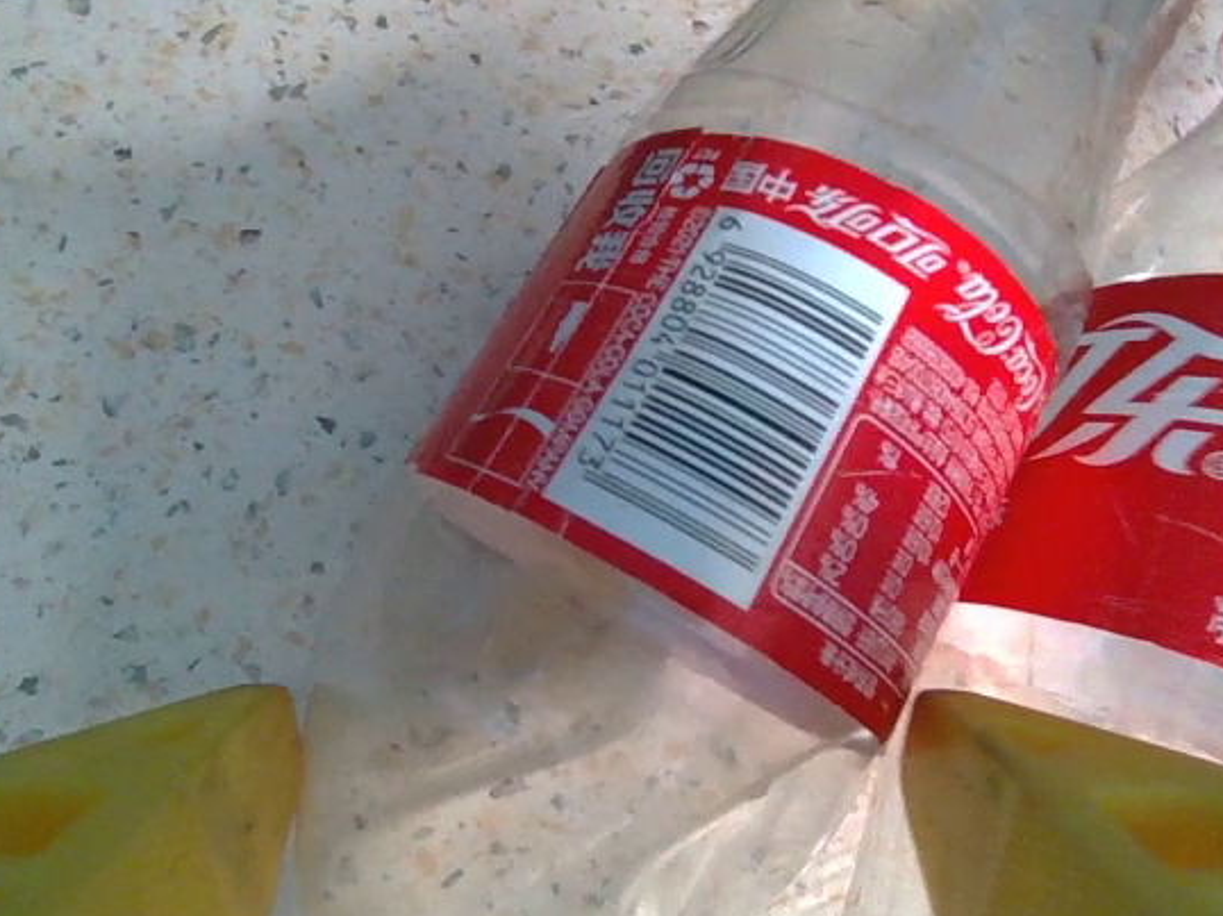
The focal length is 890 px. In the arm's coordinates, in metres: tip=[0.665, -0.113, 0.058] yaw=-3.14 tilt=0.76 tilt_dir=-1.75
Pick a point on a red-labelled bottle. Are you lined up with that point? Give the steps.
Red-labelled bottle: pixel (746, 414)
Spot straight below the gripper: (558, 716)
Error right in the picture: about 0.011 m
Error up in the picture: about 0.030 m
Picture right, in the arm's axes = (cos(yaw), sin(yaw)) = (cos(-3.14), sin(-3.14)) = (-1.000, -0.002)
Picture up, in the arm's axes = (-sin(yaw), cos(yaw)) = (0.002, -1.000)
Move = error right * picture right + error up * picture up = 0.011 * (-1.000, -0.002) + 0.030 * (0.002, -1.000) = (-0.011, -0.030) m
Target = tip + move = (0.665, -0.113) + (-0.011, -0.030) = (0.654, -0.143) m
Length of the move = sqrt((-0.011)^2 + (-0.030)^2) = 0.032 m
Lined up (within 0.02 m)? 0.032 >= 0.02, so no
